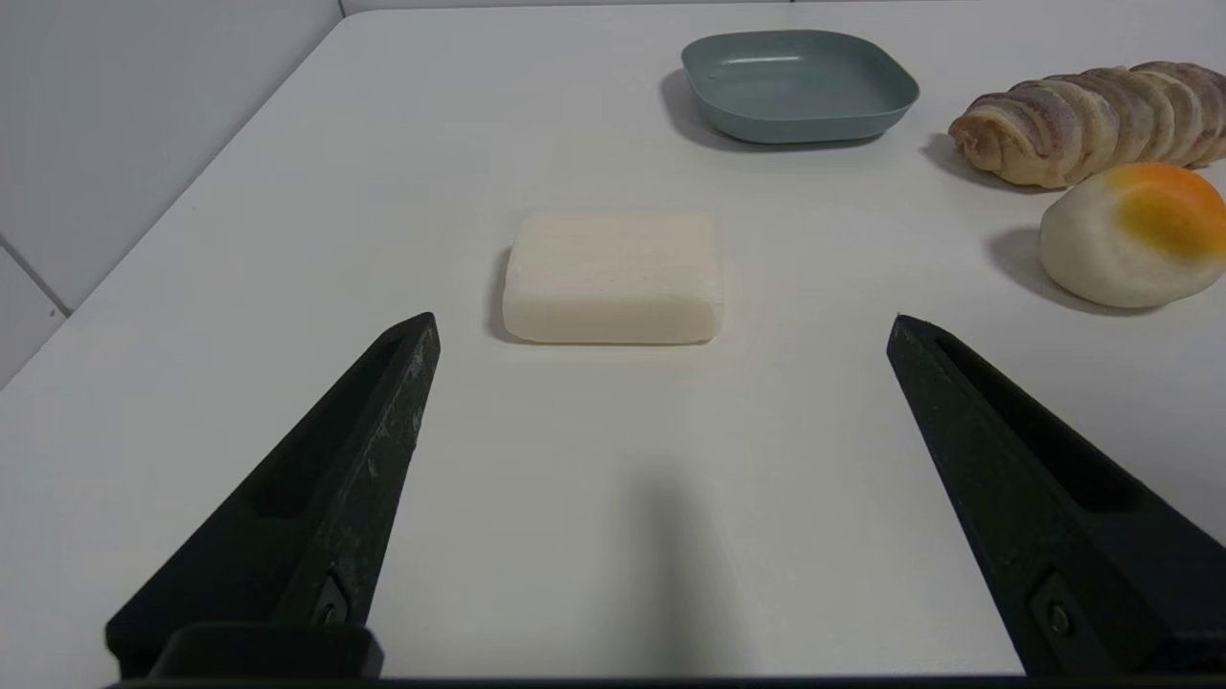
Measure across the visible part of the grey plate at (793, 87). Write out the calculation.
Physical span ≈ 13.4 cm
Edges: (694, 91), (914, 80)
Apparent span = √((914 − 694)² + (91 − 80)²) = 220 px
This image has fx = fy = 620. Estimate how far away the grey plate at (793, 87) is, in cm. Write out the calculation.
Distance = focal length × physical span ÷ apparent span = 620 × 13.4 ÷ 220 = 37.8 cm
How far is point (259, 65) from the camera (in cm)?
41.6
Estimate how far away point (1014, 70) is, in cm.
43.1
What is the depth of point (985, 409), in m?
0.093
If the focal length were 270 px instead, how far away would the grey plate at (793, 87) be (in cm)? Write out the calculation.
Distance = focal length × physical span ÷ apparent span = 270 × 13.4 ÷ 220 = 16.4 cm
